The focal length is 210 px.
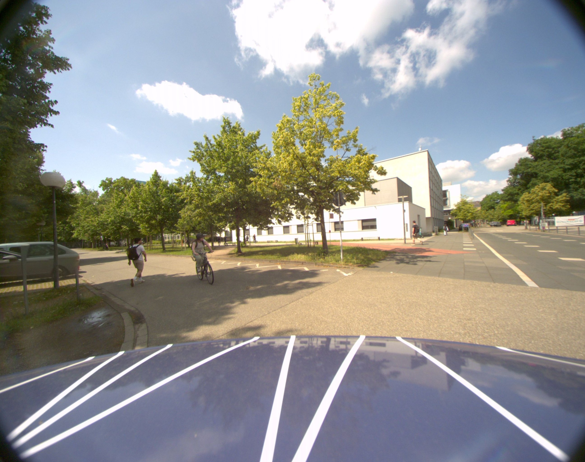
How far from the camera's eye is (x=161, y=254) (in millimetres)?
19782

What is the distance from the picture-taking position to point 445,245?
1549cm

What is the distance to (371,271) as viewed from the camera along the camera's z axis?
7617 mm

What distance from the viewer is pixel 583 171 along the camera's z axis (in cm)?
4051

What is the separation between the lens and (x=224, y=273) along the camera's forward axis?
9.11 meters

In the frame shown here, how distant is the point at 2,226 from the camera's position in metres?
15.2

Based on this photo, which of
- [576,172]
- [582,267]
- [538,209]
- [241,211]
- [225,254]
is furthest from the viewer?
[576,172]

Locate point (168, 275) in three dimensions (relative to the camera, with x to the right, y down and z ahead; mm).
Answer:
(-5824, 1972, 9525)

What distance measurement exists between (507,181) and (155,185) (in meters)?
75.3

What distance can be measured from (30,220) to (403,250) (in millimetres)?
27994

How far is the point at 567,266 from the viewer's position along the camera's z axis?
23.5 feet

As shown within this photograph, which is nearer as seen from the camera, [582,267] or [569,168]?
[582,267]

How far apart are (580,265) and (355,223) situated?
21.8m

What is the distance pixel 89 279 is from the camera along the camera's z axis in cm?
991

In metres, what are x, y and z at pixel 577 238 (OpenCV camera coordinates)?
(23.86, 0.45, 17.29)

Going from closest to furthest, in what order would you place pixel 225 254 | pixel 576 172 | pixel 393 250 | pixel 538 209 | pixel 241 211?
pixel 393 250 → pixel 241 211 → pixel 225 254 → pixel 538 209 → pixel 576 172

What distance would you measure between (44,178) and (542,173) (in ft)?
225

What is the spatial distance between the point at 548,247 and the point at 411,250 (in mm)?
7935

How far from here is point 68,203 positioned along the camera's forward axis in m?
18.9

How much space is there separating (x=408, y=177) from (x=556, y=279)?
40818 millimetres

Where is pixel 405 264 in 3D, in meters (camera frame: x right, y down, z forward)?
(4.64, 1.28, 8.49)

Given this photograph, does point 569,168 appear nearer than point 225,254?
No
